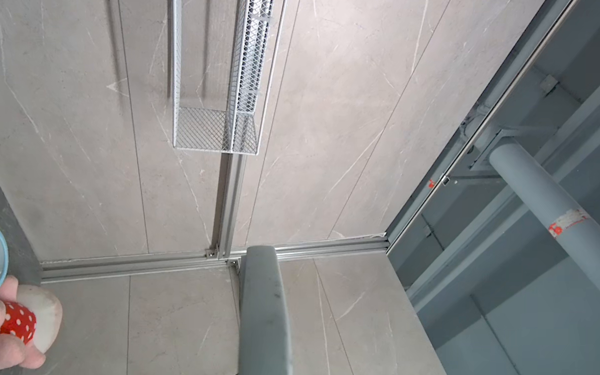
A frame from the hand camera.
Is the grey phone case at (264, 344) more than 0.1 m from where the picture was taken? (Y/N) N
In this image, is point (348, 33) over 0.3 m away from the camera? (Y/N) Y
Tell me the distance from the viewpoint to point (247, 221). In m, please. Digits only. 0.832
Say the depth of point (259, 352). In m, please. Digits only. 0.071
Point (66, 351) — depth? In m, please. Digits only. 0.638
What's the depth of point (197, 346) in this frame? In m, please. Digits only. 0.726
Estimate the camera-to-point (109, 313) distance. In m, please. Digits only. 0.715
